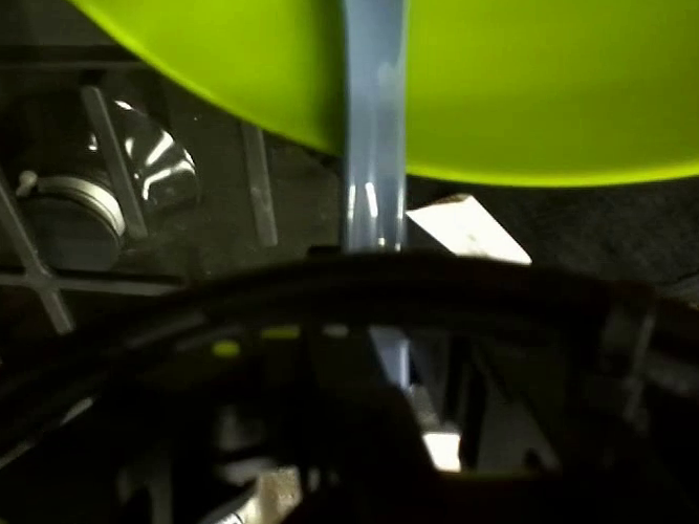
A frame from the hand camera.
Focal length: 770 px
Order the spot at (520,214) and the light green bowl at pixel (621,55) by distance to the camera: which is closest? light green bowl at pixel (621,55)
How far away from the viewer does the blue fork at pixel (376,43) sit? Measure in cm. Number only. 15
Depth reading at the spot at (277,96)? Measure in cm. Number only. 16
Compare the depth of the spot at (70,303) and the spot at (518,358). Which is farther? spot at (70,303)
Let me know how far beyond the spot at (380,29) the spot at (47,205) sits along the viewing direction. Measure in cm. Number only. 21
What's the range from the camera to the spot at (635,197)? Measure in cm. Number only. 27
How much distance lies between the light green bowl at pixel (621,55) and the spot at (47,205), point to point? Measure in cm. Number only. 28
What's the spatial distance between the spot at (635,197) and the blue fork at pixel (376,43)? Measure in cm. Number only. 15
